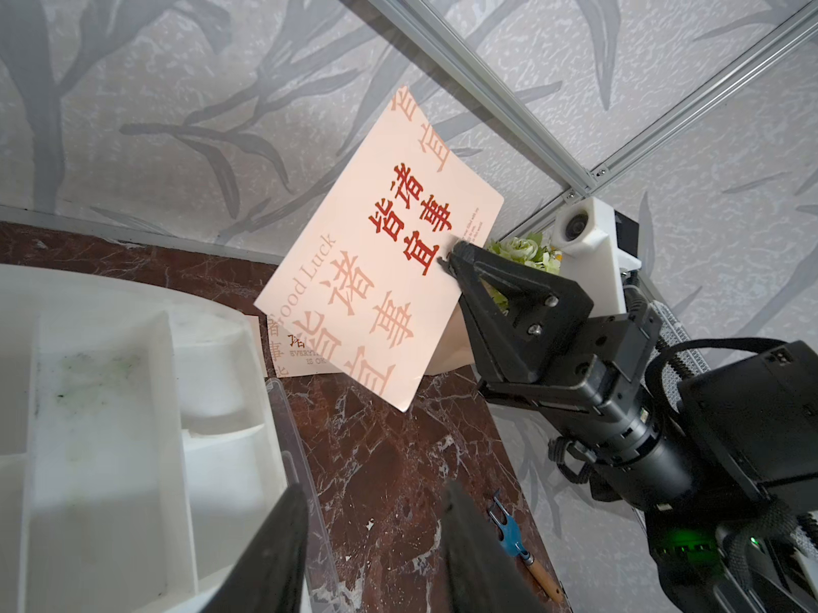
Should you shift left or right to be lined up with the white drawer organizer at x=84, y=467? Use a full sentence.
To bring the tool in line with the white drawer organizer at x=84, y=467, nudge it left.
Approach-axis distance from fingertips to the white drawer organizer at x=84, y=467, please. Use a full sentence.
The remaining forward travel before the fingers are even with the white drawer organizer at x=84, y=467 is 5.4 centimeters.
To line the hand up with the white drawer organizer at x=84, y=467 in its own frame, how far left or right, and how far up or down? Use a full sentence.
Move the gripper 14.1 centimeters to the left and 5.4 centimeters down.
